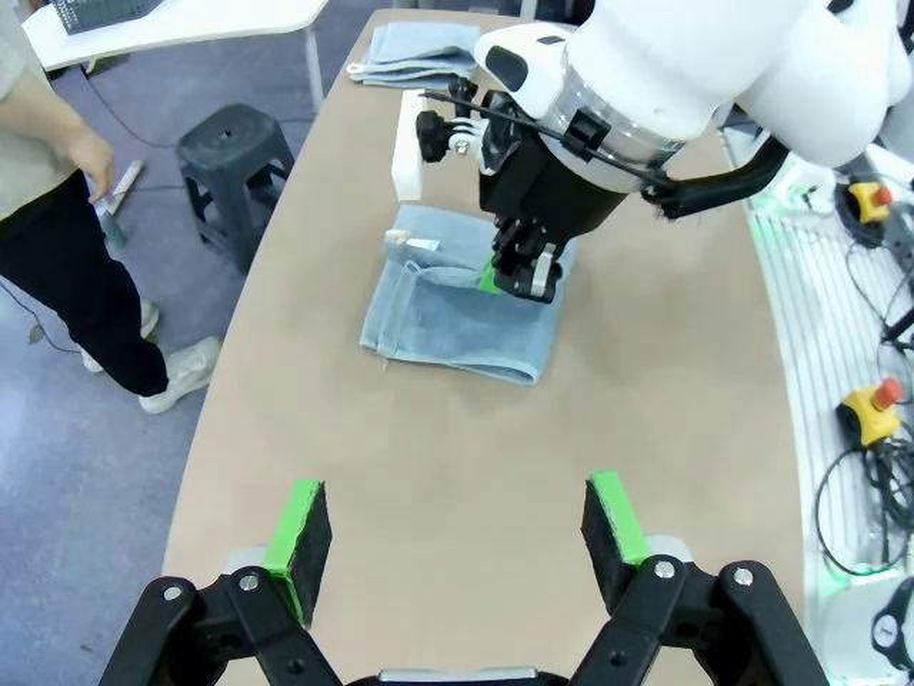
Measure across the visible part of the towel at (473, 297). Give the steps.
Real size ≈ 18.0 cm
Opposite edges: (381, 275), (556, 318)
Apparent size = √((556 - 381)² + (318 - 275)²) = 180 px
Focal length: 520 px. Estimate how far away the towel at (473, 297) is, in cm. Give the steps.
Depth = focal length × real size / apparent size = 520 × 18.0 / 180 = 52.0 cm
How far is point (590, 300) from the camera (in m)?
0.524
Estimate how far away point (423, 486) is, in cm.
42.9
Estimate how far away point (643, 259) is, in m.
0.555
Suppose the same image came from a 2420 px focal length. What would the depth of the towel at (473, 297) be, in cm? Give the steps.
Depth = focal length × real size / apparent size = 2420 × 18.0 / 180 = 242.0 cm
